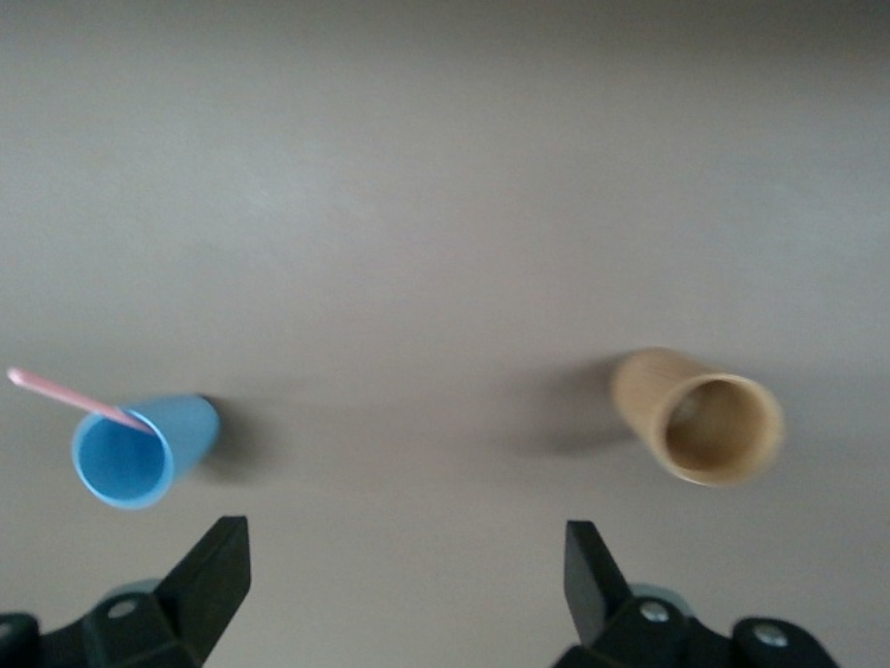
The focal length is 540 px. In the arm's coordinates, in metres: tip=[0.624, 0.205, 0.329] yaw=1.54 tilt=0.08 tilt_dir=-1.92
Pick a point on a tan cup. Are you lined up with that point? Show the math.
Tan cup: pixel (709, 423)
Spot straight below the gripper: (460, 367)
Offset right in the picture ≈ 0.209 m
Offset up in the picture ≈ -0.042 m
Picture right, in the arm's axes = (cos(yaw), sin(yaw)) = (cos(1.54), sin(1.54)) = (0.031, 1.000)
Picture up, in the arm's axes = (-sin(yaw), cos(yaw)) = (-1.000, 0.031)
Move = offset right × picture right + offset up × picture up = 0.209 × (0.031, 1.000) + (-0.042) × (-1.000, 0.031) = (0.048, 0.208) m
Target = tip + move = (0.624, 0.205) + (0.048, 0.208) = (0.672, 0.413) m
Distance to move = √(0.048² + 0.208²) = 0.213 m
Lined up (within 0.02 m)? 0.213 ≥ 0.02, so no
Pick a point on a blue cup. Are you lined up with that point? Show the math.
Blue cup: pixel (125, 465)
Spot straight below the gripper: (460, 367)
Offset right in the picture ≈ -0.284 m
Offset up in the picture ≈ -0.075 m
Picture right, in the arm's axes = (cos(yaw), sin(yaw)) = (cos(1.54), sin(1.54)) = (0.031, 1.000)
Picture up, in the arm's axes = (-sin(yaw), cos(yaw)) = (-1.000, 0.031)
Move = offset right × picture right + offset up × picture up = -0.284 × (0.031, 1.000) + (-0.075) × (-1.000, 0.031) = (0.066, -0.286) m
Target = tip + move = (0.624, 0.205) + (0.066, -0.286) = (0.690, -0.081) m
Distance to move = √(0.066² + (-0.286)²) = 0.294 m
Lined up (within 0.02 m)? 0.294 ≥ 0.02, so no
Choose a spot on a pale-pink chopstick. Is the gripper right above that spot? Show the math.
Pale-pink chopstick: pixel (20, 376)
Spot straight below the gripper: (460, 367)
Offset right in the picture ≈ -0.291 m
Offset up in the picture ≈ 0.017 m
Picture right, in the arm's axes = (cos(yaw), sin(yaw)) = (cos(1.54), sin(1.54)) = (0.031, 1.000)
Picture up, in the arm's axes = (-sin(yaw), cos(yaw)) = (-1.000, 0.031)
Move = offset right × picture right + offset up × picture up = -0.291 × (0.031, 1.000) + 0.017 × (-1.000, 0.031) = (-0.026, -0.290) m
Target = tip + move = (0.624, 0.205) + (-0.026, -0.290) = (0.598, -0.085) m
Distance to move = √((-0.026)² + (-0.290)²) = 0.291 m
Lined up (within 0.02 m)? 0.291 ≥ 0.02, so no
